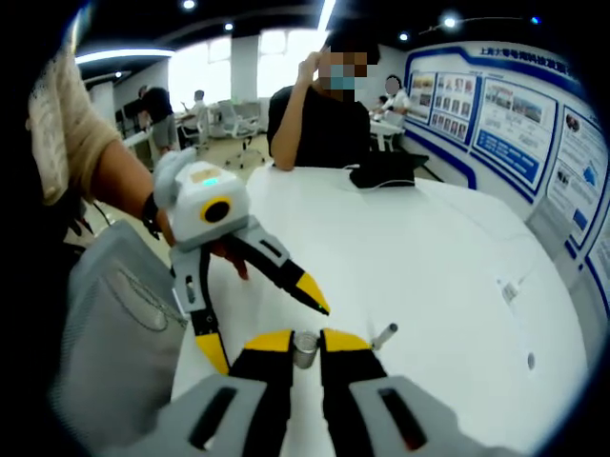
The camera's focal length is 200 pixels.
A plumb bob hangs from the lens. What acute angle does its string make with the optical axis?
about 51 deg
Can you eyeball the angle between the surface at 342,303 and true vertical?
about 90 deg
